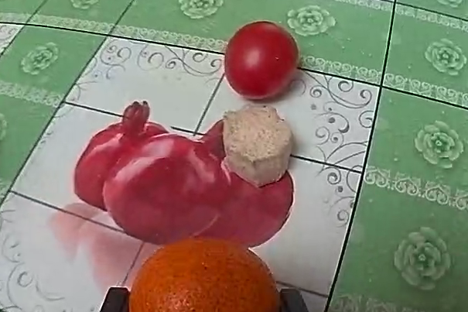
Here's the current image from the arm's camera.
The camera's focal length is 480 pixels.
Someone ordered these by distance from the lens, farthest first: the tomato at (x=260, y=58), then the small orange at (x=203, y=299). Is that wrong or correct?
Correct.
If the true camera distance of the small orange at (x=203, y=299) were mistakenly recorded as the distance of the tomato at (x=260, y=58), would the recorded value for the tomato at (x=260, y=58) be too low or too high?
Too low.
